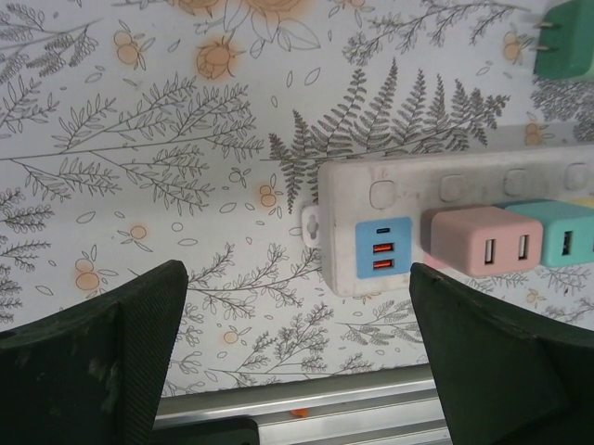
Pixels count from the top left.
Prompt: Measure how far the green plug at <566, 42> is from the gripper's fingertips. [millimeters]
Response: 212

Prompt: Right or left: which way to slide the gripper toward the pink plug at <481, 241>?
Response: right

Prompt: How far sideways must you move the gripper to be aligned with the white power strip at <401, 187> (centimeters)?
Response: right 5.8

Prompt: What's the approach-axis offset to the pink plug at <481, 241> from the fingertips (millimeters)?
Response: 21

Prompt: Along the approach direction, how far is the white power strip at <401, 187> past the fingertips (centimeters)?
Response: 6.5

